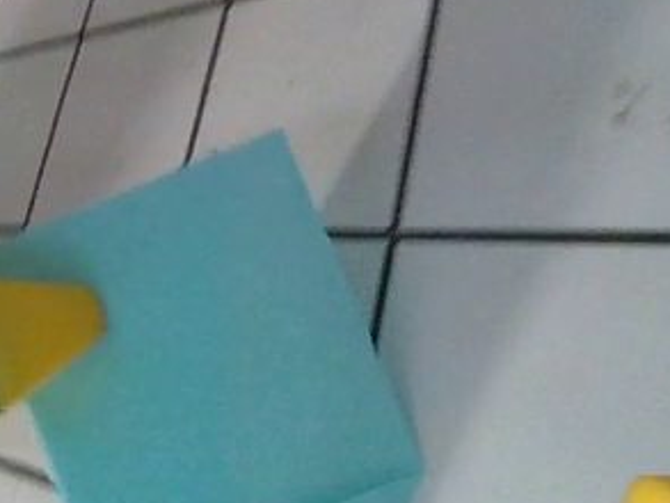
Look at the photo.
the surface at <346, 321> depth estimate = 25.7 centimeters
the surface at <373, 8> camera range = 31.3 centimeters
more distant: the surface at <353, 165> or the surface at <197, 108> = the surface at <197, 108>
the surface at <275, 238> camera distance = 25.8 centimeters
the surface at <133, 341> z-depth = 24.9 centimeters
distance from camera to the surface at <216, 385> = 25.0 centimeters
est. distance the surface at <216, 385> to the surface at <353, 165> = 8.8 centimeters
